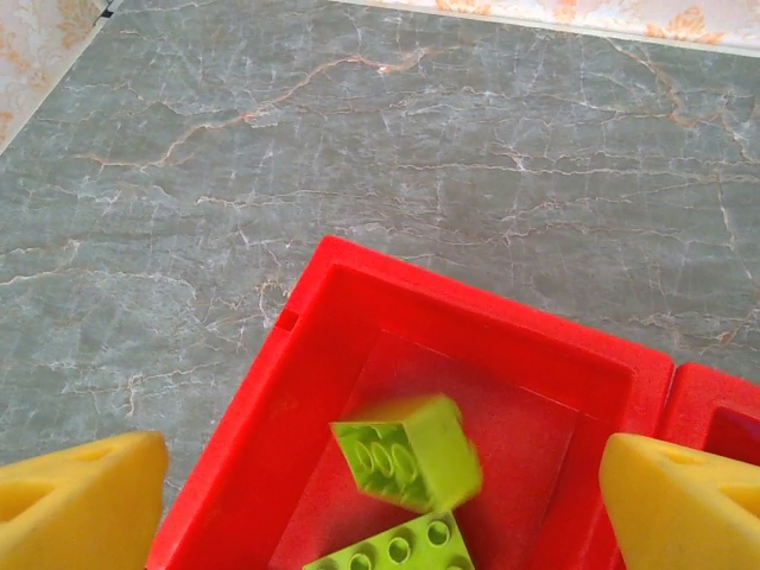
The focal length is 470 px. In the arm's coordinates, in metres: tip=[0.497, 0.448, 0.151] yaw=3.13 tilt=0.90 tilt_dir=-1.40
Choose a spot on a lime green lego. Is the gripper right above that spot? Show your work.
Lime green lego: pixel (410, 451)
Where the gripper would land: (438, 472)
Gap right in the picture ≈ -0.009 m
Gap up in the picture ≈ 0.008 m
Picture right, in the arm's axes = (cos(yaw), sin(yaw)) = (cos(3.13), sin(3.13)) = (-1.000, 0.012)
Picture up, in the arm's axes = (-sin(yaw), cos(yaw)) = (-0.012, -1.000)
Move = gap right × picture right + gap up × picture up = -0.009 × (-1.000, 0.012) + 0.008 × (-0.012, -1.000) = (0.009, -0.008) m
Target = tip + move = (0.497, 0.448) + (0.009, -0.008) = (0.506, 0.440) m
Distance to move = √(0.009² + (-0.008)²) = 0.012 m
Lined up (within 0.02 m)? 0.012 < 0.02, so yes
